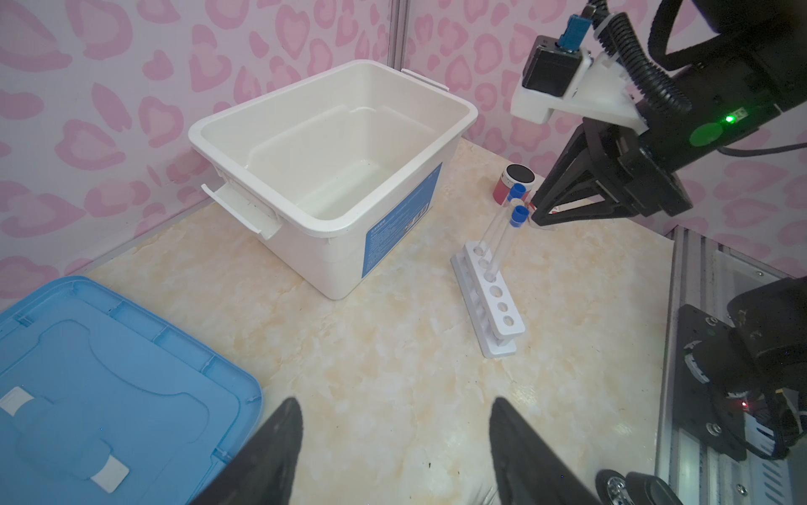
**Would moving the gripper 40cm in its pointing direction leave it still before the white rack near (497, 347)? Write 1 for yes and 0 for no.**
0

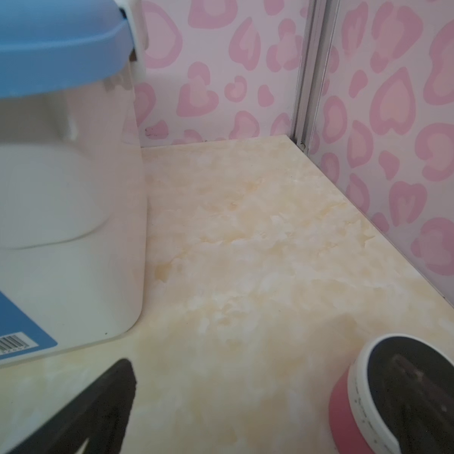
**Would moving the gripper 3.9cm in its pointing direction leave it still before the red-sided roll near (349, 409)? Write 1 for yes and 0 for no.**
0

